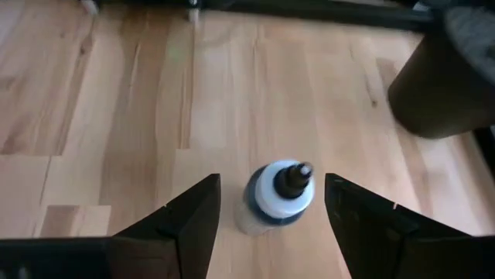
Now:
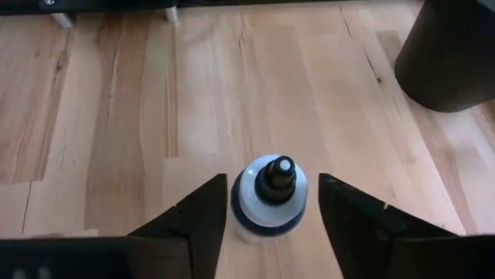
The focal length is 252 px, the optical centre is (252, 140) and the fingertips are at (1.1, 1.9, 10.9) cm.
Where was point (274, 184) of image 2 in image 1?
[292, 183]
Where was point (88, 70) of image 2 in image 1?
[111, 57]
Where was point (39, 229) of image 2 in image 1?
[56, 200]
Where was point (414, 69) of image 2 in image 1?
[405, 96]
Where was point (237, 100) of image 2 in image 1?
[246, 103]
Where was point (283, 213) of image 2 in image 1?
[292, 207]
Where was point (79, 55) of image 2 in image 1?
[103, 42]
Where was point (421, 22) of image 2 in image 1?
[417, 56]
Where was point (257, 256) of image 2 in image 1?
[252, 245]
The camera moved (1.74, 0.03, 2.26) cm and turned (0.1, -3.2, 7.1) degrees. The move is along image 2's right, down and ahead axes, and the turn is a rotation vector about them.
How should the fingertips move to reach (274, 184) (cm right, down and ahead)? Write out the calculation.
Match in image 1: (292, 183)
Lens distortion: small
With the camera's turn undone = (292, 183) rotated by (-0.1, 3.2, -7.1) degrees = (312, 178)
Parallax in x = 312 - 274 = 38 px
Pixels from centre = 312 - 252 = 60 px
Depth = (focal length * move right - pixels from centre * move ahead) / parallax = (252 * 1.74 - 60 * 2.26) / 38 = (438.48 - 135.6) / 38 = 302.88 / 38 = 8.0 cm
Right of the camera = (x - centre x) * depth / focal length = (274 - 252) * 8.0 / 252 = 0.7 cm
Down from the camera = (y - centre y) * depth / focal length = (184 - 140) * 8.0 / 252 = 1.4 cm
From the fingertips = (right, down, depth) - fingertips = (0.7, 1.4, 8.0) - (1.1, 1.9, 10.9) = (-0.4, -0.5, -2.9) cm
Would closing now pinch that exact spot? maybe
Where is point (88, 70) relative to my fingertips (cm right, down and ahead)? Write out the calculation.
Match in image 1: (111, 57)
Lens distortion: small
With the camera's turn undone = (111, 57) rotated by (-0.1, 3.2, -7.1) degrees = (120, 77)
Parallax in x = 120 - 88 = 32 px
Pixels from centre = 120 - 252 = -132 px
Depth = (focal length * move right - pixels from centre * move ahead) / parallax = (252 * 1.74 - (-132) * 2.26) / 32 = (438.48 - (-298.32)) / 32 = 736.8 / 32 = 23.0 cm
Right of the camera ≈ -15.1 cm
Down from the camera ≈ -6.5 cm
From the fingertips = (right, down, depth) - fingertips = (-15.1, -6.5, 23.0) - (1.1, 1.9, 10.9) = (-16.2, -8.4, 12.1) cm
Would closing now pinch that exact spot? no
